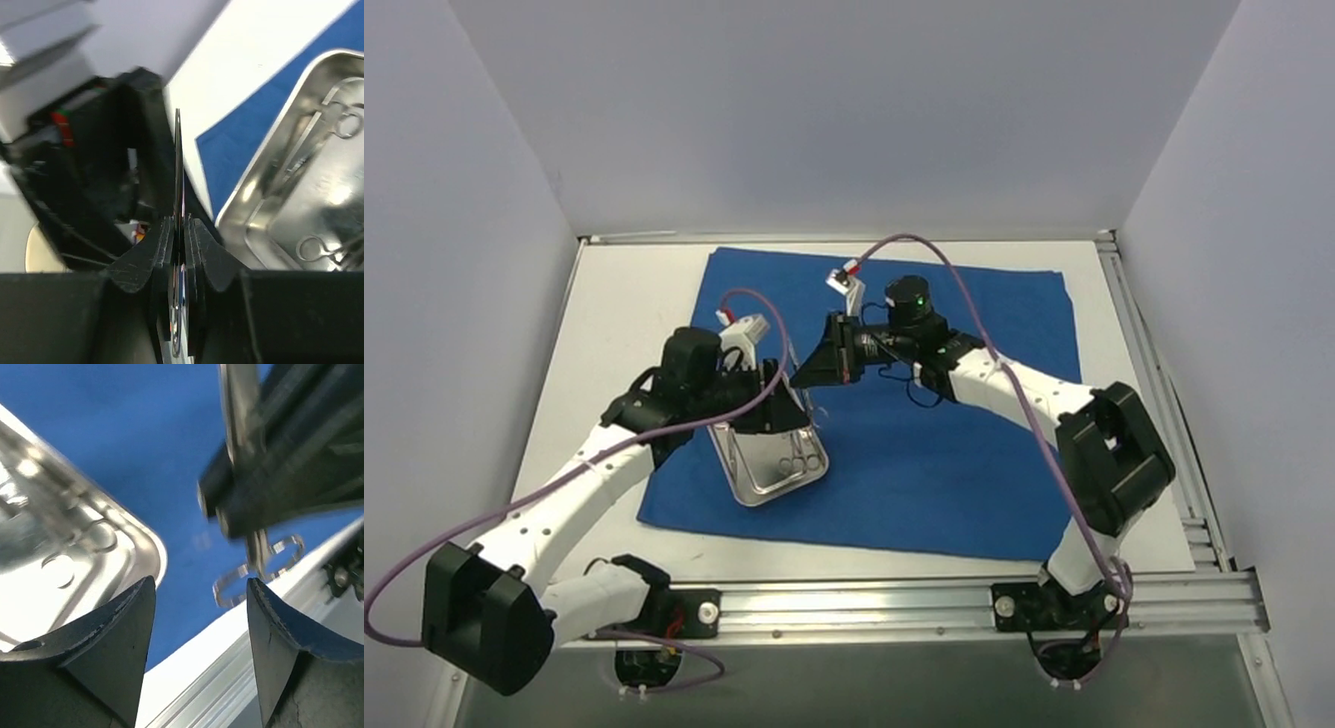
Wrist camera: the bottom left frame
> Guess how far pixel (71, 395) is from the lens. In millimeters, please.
That's 260 millimeters.
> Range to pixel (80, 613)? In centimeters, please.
It's roughly 28.2 centimeters from the lens.
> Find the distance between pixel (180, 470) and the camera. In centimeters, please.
It's 31.6 centimeters away.
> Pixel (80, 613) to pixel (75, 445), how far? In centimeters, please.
Estimated: 13.6 centimeters.
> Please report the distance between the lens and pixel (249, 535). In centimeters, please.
That's 9.9 centimeters.
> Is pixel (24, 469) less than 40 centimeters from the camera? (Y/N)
Y
